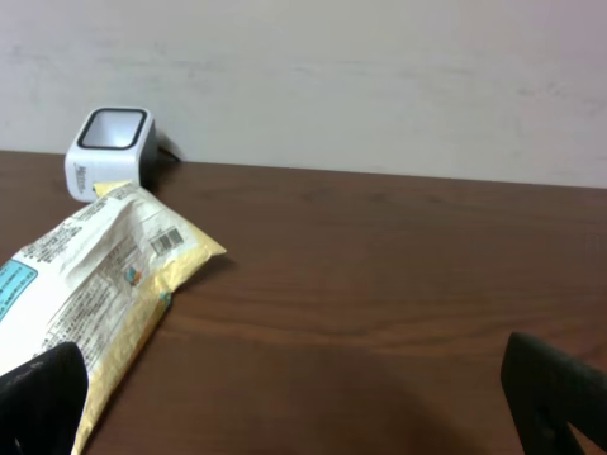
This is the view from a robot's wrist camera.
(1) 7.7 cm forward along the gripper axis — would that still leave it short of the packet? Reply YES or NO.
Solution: YES
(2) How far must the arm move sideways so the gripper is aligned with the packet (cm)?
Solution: Left by 13.7 cm
